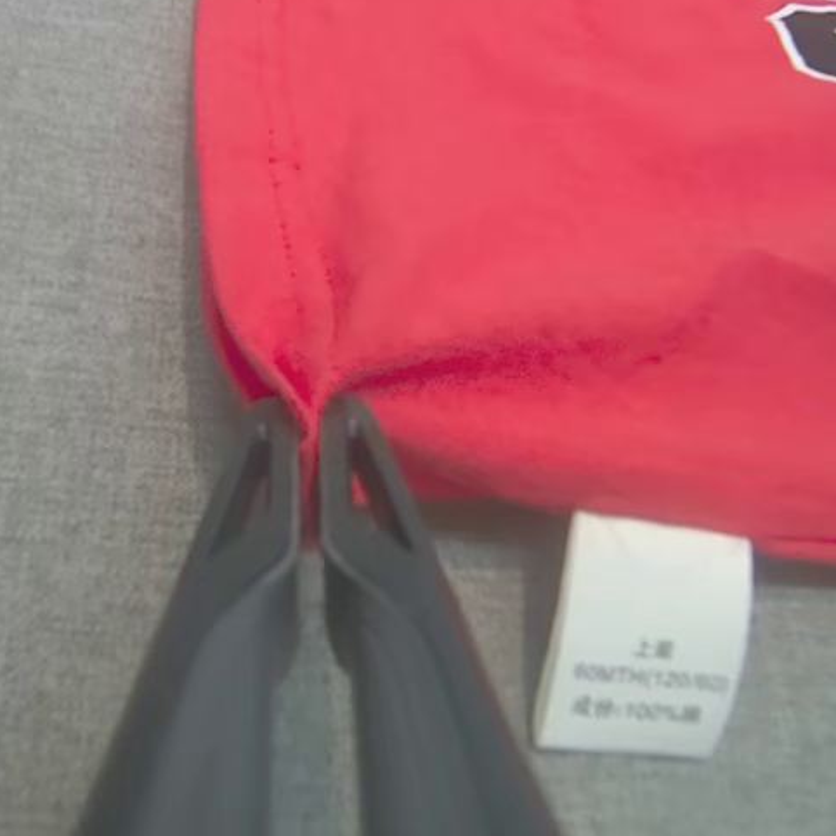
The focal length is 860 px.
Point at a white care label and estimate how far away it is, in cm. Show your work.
Location: (646, 637)
Edges: (624, 753), (668, 526)
Size in the image = sqrt((668 - 624)^2 + (753 - 526)^2) = 231 px
True size: about 3.1 cm
Depth = focal length * true size / size in the image = 860 * 3.1 / 231 = 11.5 cm
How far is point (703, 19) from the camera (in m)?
0.209
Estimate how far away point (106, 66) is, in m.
0.160
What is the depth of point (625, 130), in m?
0.177
